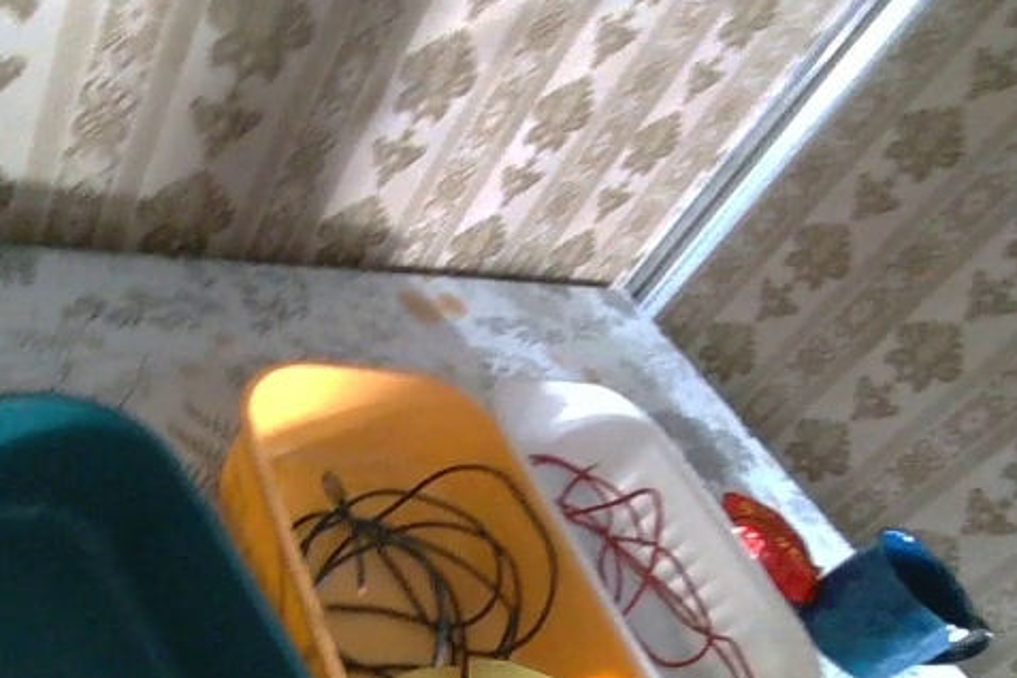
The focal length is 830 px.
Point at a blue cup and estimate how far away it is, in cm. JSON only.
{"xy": [892, 610], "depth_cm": 57.5}
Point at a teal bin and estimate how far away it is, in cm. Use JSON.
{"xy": [20, 627], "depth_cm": 32.2}
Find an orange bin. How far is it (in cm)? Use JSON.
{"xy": [327, 429], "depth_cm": 46.2}
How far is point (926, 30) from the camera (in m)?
0.75
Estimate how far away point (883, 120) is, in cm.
78.0
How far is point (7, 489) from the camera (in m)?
0.34
